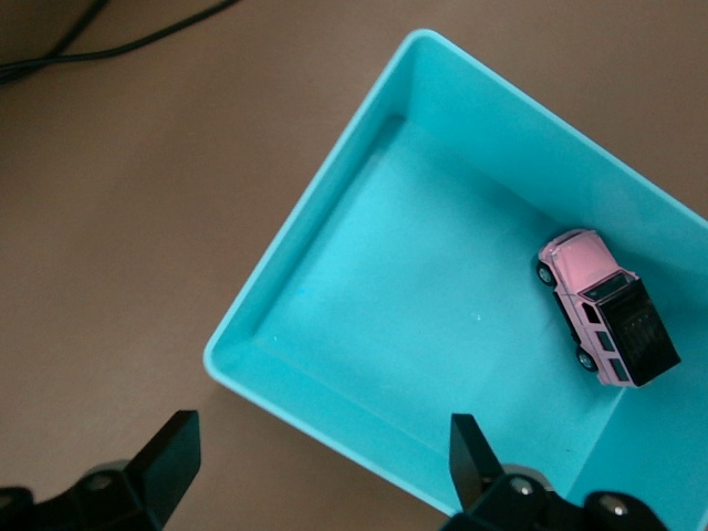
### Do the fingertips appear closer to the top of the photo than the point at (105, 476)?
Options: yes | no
yes

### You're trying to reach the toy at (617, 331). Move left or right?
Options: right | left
right

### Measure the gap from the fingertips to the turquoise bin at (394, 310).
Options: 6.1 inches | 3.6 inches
6.1 inches

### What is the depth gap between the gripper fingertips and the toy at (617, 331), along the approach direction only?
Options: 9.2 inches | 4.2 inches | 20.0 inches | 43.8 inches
4.2 inches

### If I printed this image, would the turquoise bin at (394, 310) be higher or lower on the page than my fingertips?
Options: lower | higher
higher

